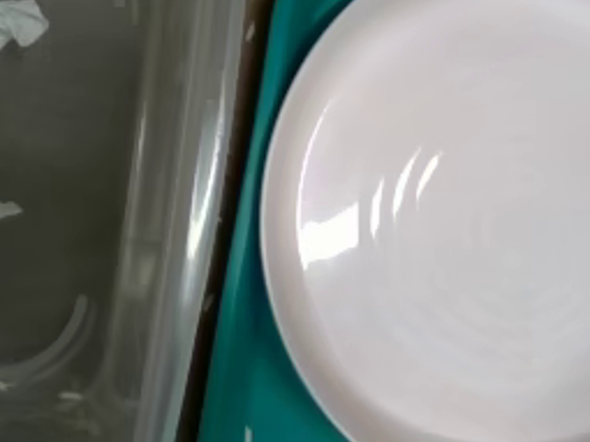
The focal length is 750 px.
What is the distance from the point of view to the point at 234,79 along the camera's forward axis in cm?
14.1

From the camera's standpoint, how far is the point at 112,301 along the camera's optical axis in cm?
23.2

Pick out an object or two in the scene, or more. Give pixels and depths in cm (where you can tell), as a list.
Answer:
- plate (531, 246): 26.8 cm
- clear tub (167, 304)

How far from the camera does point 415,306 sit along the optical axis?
25.7cm

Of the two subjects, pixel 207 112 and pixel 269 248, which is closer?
pixel 207 112

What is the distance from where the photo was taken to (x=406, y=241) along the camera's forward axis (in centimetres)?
25.7

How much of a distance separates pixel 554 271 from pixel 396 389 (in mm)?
70

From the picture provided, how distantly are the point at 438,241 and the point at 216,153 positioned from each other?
0.453 feet

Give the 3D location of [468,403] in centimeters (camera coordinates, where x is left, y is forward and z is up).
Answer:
(-5.9, 26.0, -6.3)

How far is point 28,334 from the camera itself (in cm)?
22.5

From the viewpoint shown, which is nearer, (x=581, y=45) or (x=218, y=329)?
(x=218, y=329)

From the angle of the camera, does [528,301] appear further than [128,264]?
Yes

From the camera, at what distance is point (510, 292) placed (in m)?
0.265

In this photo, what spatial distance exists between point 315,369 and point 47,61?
0.127 meters

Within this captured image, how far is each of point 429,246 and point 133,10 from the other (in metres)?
0.124

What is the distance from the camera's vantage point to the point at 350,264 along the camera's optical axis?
0.250 metres

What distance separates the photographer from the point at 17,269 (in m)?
0.224

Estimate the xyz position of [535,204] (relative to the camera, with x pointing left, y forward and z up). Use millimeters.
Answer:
(-83, 268, 5)
